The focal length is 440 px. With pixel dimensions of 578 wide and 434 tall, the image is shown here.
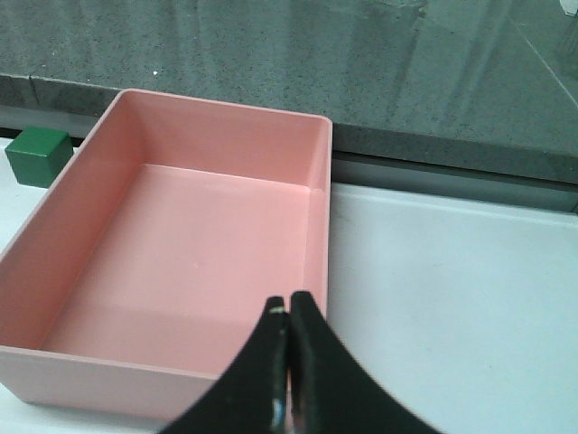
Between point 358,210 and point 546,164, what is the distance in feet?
0.760

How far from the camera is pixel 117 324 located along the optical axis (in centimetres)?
39.6

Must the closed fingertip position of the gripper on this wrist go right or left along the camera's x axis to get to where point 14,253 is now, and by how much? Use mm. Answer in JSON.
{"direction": "left", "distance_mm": 204}

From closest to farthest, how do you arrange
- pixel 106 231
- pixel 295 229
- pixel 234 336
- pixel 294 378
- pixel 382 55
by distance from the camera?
pixel 294 378 < pixel 234 336 < pixel 106 231 < pixel 295 229 < pixel 382 55

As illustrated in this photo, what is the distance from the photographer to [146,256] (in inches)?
17.89

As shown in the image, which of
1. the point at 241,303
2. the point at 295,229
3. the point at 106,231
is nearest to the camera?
the point at 241,303

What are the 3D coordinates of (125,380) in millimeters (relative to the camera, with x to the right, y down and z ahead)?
(-103, 112, 289)

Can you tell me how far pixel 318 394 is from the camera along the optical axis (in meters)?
0.071

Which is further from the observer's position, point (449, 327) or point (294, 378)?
point (449, 327)

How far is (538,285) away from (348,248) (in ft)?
0.701

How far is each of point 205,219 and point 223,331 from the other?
144 mm

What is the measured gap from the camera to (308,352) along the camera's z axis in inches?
3.34

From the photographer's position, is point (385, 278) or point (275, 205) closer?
point (385, 278)

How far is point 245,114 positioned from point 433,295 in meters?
0.284

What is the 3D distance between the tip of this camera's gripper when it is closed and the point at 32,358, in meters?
0.235

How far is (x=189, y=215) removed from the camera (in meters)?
0.504

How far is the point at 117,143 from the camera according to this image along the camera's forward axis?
19.20 inches

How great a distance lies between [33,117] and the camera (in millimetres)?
557

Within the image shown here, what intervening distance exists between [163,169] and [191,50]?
0.582ft

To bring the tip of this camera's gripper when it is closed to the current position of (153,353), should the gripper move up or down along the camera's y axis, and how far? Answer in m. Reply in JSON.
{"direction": "down", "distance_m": 0.093}

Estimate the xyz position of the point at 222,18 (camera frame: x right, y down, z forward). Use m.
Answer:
(-0.099, -0.294, 0.701)

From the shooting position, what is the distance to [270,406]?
0.067 meters

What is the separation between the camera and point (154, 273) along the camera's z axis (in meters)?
0.441

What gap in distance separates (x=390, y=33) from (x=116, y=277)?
0.578 meters

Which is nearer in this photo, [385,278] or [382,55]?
[385,278]

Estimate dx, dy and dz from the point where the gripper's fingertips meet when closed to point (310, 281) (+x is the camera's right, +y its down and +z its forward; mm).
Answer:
(19, 35, 281)

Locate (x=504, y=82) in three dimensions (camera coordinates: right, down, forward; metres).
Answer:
(0.317, -0.180, 0.652)
